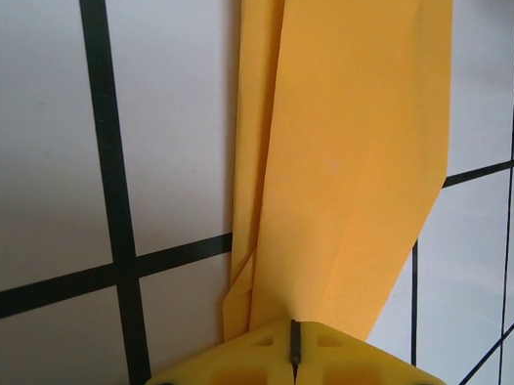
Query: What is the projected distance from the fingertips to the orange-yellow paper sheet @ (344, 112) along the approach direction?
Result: 0.028 m
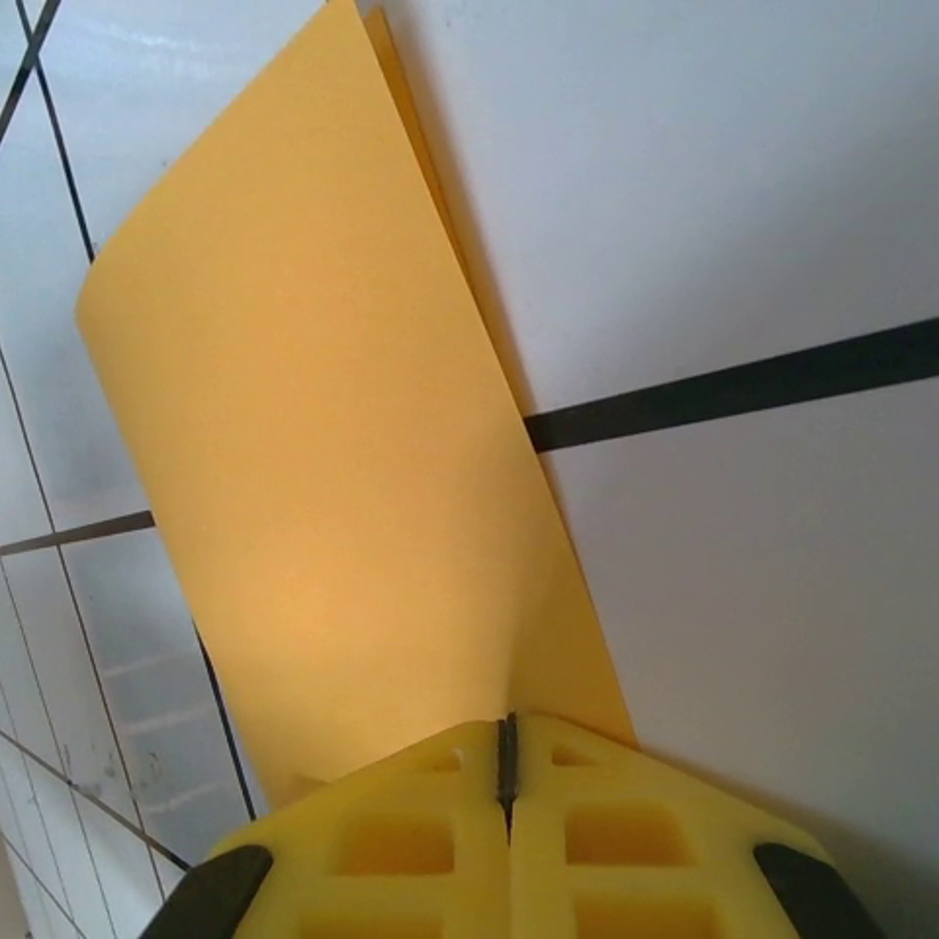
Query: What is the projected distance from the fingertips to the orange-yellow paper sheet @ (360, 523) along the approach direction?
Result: 0.025 m
